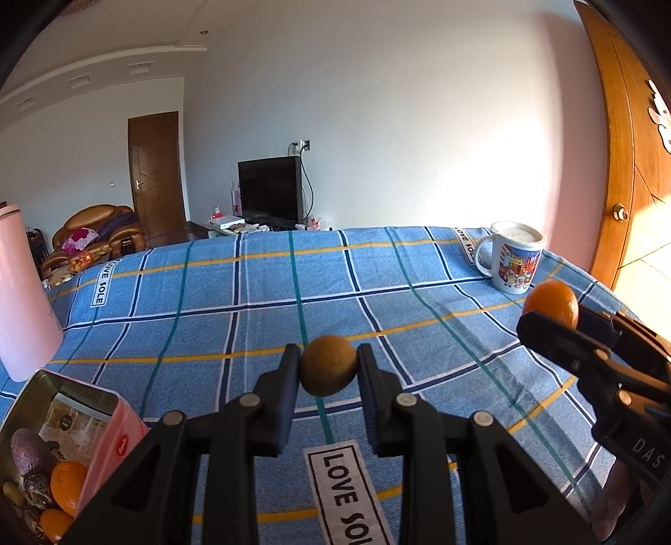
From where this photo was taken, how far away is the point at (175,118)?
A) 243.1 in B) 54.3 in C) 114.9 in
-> C
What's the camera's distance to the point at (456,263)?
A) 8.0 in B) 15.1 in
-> B
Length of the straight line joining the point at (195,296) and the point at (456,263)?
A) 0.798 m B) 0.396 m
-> B
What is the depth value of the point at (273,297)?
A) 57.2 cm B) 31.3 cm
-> B
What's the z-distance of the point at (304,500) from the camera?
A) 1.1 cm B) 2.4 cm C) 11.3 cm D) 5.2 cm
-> C
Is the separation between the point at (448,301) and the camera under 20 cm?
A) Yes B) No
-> B
